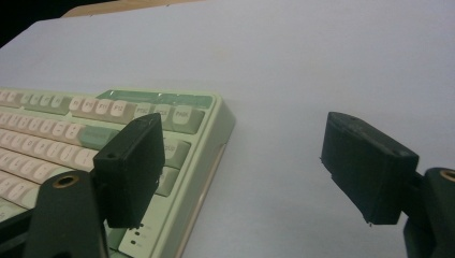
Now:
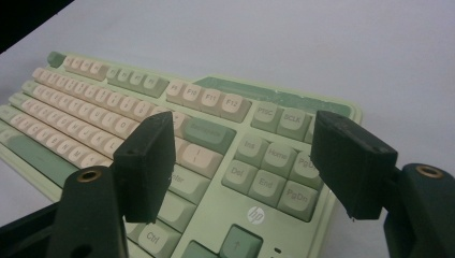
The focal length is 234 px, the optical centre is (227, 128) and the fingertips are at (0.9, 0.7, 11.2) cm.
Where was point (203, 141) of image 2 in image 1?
[93, 144]
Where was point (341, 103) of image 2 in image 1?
[206, 95]
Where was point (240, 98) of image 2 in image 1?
[125, 103]
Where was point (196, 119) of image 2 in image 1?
[90, 127]
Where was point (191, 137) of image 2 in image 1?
[85, 143]
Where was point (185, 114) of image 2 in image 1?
[81, 124]
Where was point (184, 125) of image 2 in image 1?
[79, 134]
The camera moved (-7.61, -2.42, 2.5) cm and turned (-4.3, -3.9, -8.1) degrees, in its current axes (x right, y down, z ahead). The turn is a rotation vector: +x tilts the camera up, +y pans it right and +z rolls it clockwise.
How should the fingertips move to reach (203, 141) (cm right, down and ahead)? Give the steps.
Match in image 1: (93, 144)
Lens distortion: small
Without the rotation = (93, 144) rotated by (4.3, 3.9, 8.1) degrees = (114, 109)
Parallax in x = 114 - 203 = -89 px
Pixels from centre = 114 - 227 = -113 px
Depth = (focal length · move right - pixels from centre · move ahead) / parallax = (234 · (-7.61) - (-113) · 2.5) / (-89) = (-1780.74 - (-282.5)) / (-89) = -1498.24 / (-89) = 16.8 cm
Right of the camera = (x - centre x) · depth / focal length = (203 - 227) · 16.8 / 234 = -1.7 cm
Down from the camera = (y - centre y) · depth / focal length = (141 - 128) · 16.8 / 234 = 0.9 cm
Offset = (right, down, depth) - fingertips = (-1.7, 0.9, 16.8) - (0.9, 0.7, 11.2) = (-2.6, 0.2, 5.6) cm
Between the fingers? no
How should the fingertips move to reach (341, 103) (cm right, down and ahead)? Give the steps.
Match in image 1: (206, 95)
Lens distortion: small
Without the rotation = (206, 95) rotated by (4.3, 3.9, 8.1) degrees = (228, 76)
Parallax in x = 228 - 341 = -113 px
Pixels from centre = 228 - 227 = 1 px
Depth = (focal length · move right - pixels from centre · move ahead) / parallax = (234 · (-7.61) - 1 · 2.5) / (-113) = (-1780.74 - 2.5) / (-113) = -1783.24 / (-113) = 15.8 cm
Right of the camera = (x - centre x) · depth / focal length = (341 - 227) · 15.8 / 234 = 7.7 cm
Down from the camera = (y - centre y) · depth / focal length = (103 - 128) · 15.8 / 234 = -1.7 cm
Offset = (right, down, depth) - fingertips = (7.7, -1.7, 15.8) - (0.9, 0.7, 11.2) = (6.8, -2.4, 4.6) cm
Between the fingers? no
